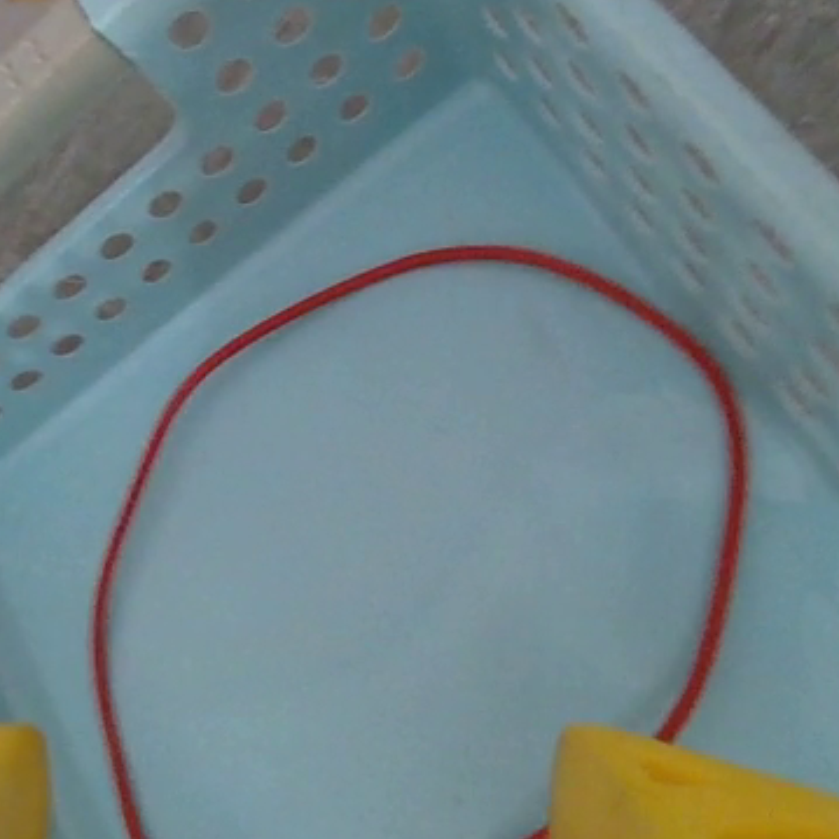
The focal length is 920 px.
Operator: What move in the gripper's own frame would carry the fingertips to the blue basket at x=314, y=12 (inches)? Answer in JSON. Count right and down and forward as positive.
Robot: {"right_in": 0.1, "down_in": -2.6, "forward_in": 4.7}
